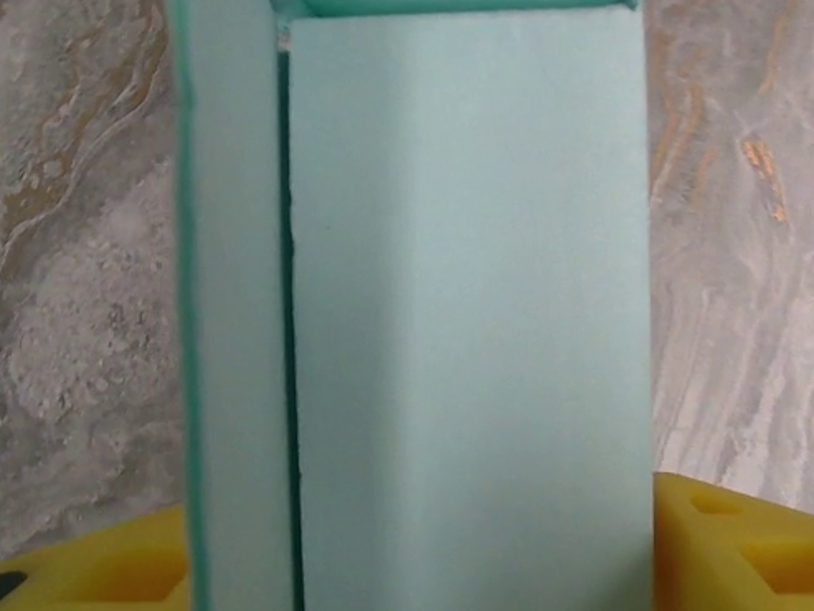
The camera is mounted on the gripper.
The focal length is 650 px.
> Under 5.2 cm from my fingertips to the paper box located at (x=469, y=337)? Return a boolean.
true
